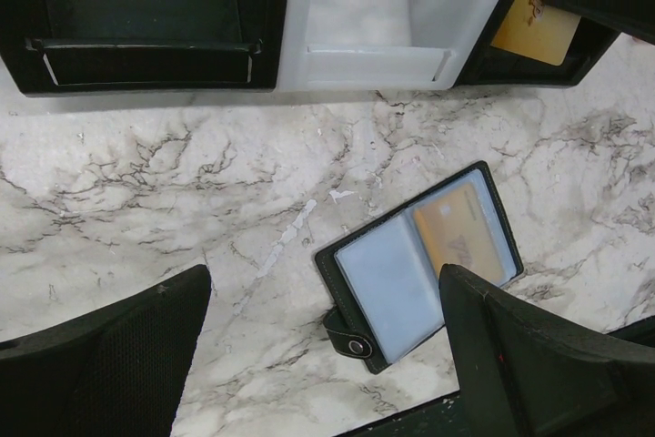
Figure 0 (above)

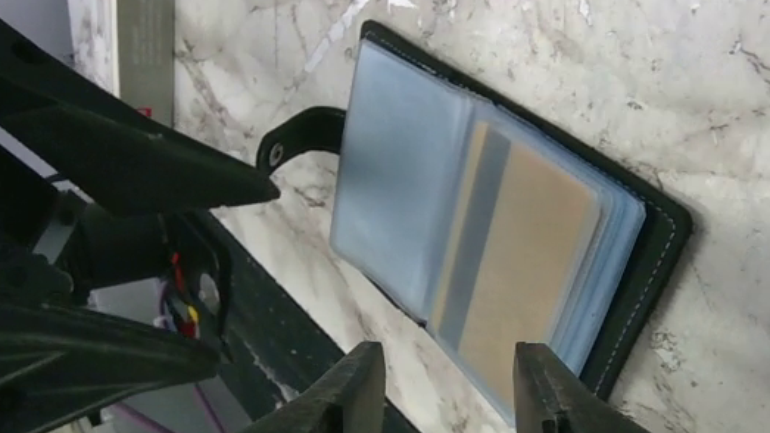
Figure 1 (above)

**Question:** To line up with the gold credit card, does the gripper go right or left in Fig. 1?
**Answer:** right

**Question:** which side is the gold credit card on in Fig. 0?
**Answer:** right

